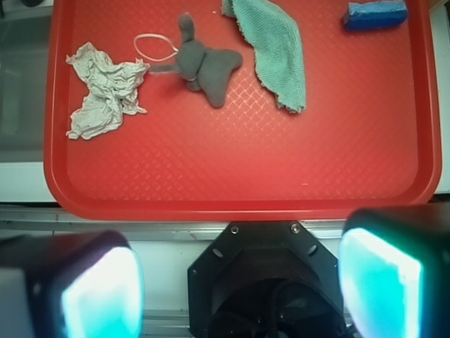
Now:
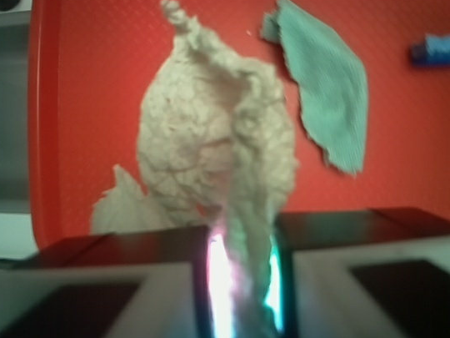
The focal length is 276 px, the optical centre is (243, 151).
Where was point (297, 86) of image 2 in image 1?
[252, 48]
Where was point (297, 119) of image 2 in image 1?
[254, 73]
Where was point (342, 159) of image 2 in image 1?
[288, 99]
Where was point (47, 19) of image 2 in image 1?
[65, 8]
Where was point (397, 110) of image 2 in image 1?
[336, 65]
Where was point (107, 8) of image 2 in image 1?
[109, 1]
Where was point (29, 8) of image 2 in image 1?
[51, 4]
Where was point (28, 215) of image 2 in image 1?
[41, 160]
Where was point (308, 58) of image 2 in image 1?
[255, 22]
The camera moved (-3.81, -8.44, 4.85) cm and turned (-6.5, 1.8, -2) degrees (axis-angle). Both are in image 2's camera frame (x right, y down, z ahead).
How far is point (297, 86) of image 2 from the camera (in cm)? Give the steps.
Match in image 1: (252, 48)
Lens distortion: small
With the camera's turn undone = (252, 48) rotated by (6.5, -1.8, 2) degrees = (248, 11)
Disparity in y = 11 - 86 = -75 px
Pixels from centre = 11 - 151 = -140 px
Depth = (focal length * move down - pixels from centre * move ahead) / disparity = (276 * (-8.44) - (-140) * 4.85) / (-75) = (-2329.44 - (-679)) / (-75) = -1650.44 / (-75) = 22.0 cm
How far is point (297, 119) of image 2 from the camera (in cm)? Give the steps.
Match in image 1: (254, 73)
Lens distortion: small
With the camera's turn undone = (254, 73) rotated by (6.5, -1.8, 2) degrees = (249, 38)
Disparity in y = 38 - 119 = -81 px
Pixels from centre = 38 - 151 = -113 px
Depth = (focal length * move down - pixels from centre * move ahead) / disparity = (276 * (-8.44) - (-113) * 4.85) / (-81) = (-2329.44 - (-548.05)) / (-81) = -1781.39 / (-81) = 22.0 cm
